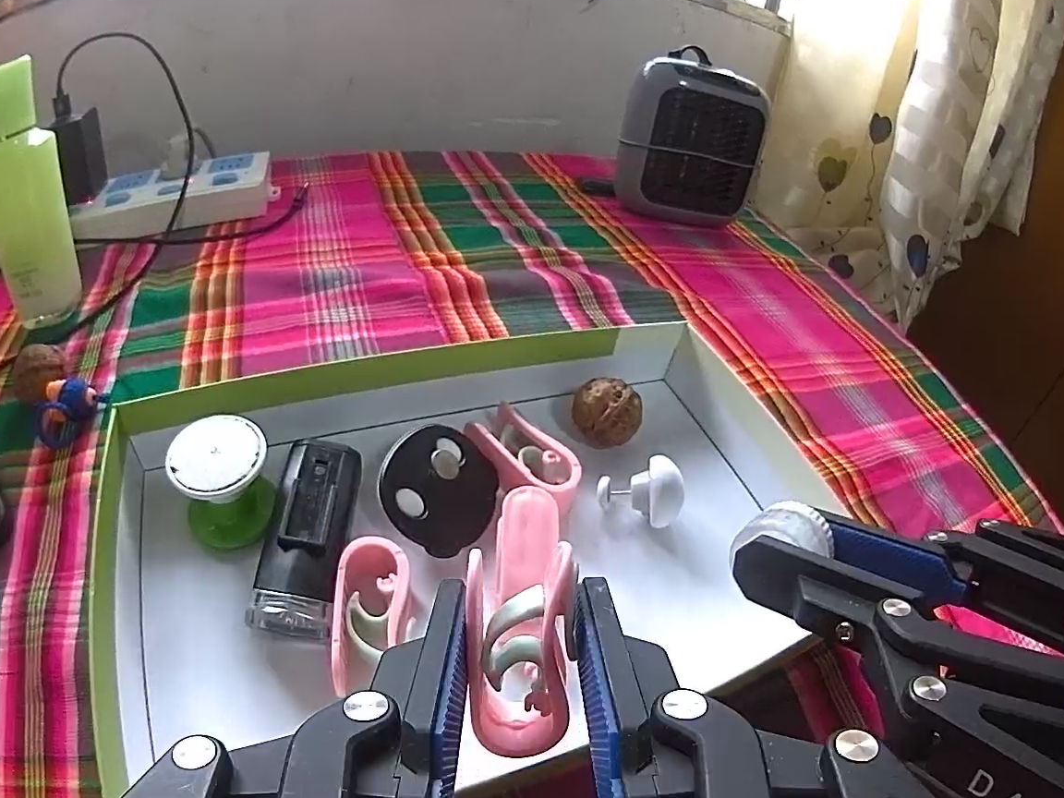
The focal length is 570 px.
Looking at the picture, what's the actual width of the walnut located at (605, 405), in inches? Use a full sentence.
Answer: To fit around the walnut located at (605, 405), the fingers should spread 1.1 in.
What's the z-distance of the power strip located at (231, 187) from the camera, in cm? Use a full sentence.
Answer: In this image, the depth of the power strip located at (231, 187) is roughly 31.6 cm.
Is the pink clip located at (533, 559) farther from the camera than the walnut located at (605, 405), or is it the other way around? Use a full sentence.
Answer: Of the pink clip located at (533, 559) and the walnut located at (605, 405), the camera is farther from the walnut.
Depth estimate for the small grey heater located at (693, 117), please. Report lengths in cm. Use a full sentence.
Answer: The camera sees the small grey heater located at (693, 117) at a depth of 35.6 cm.
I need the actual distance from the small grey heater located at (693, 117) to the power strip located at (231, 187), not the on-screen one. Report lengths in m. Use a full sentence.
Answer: distance from the small grey heater located at (693, 117) to the power strip located at (231, 187) is roughly 0.331 m
